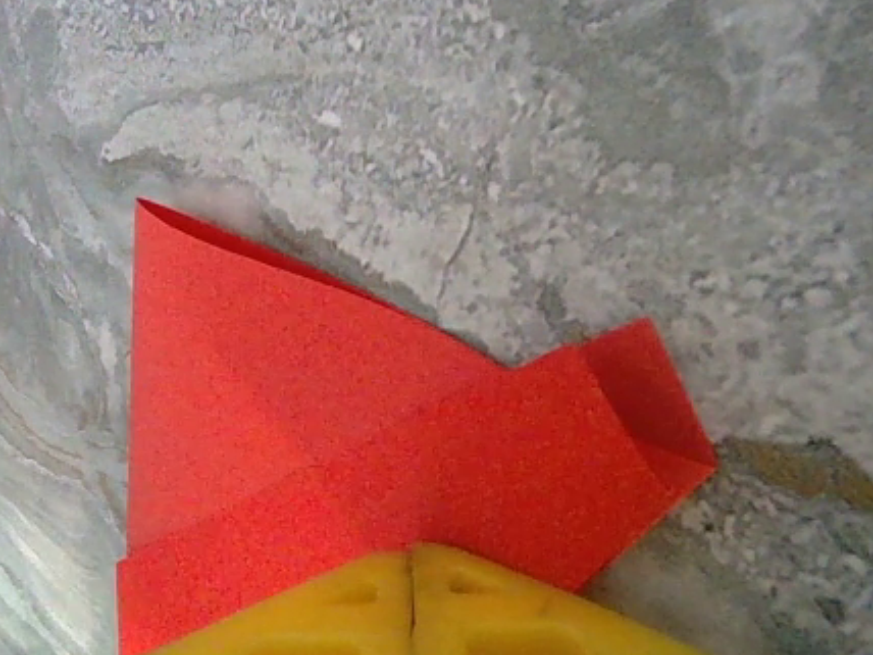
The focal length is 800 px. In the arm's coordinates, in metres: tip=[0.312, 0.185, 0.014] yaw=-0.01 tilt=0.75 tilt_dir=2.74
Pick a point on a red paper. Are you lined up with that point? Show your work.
Red paper: pixel (319, 429)
Going straight down, the gripper lands at: (428, 579)
Offset right in the picture ≈ -0.015 m
Offset up in the picture ≈ 0.017 m
Picture right, in the arm's axes = (cos(yaw), sin(yaw)) = (cos(-0.01), sin(-0.01)) = (1.000, -0.010)
Picture up, in the arm's axes = (-sin(yaw), cos(yaw)) = (0.010, 1.000)
Move = offset right · picture right + offset up · picture up = -0.015 · (1.000, -0.010) + 0.017 · (0.010, 1.000) = (-0.015, 0.017) m
Goal = tip + move = (0.312, 0.185) + (-0.015, 0.017) = (0.297, 0.202) m
Distance to move = √((-0.015)² + 0.017²) = 0.023 m
Lined up (within 0.02 m)? 0.023 ≥ 0.02, so no
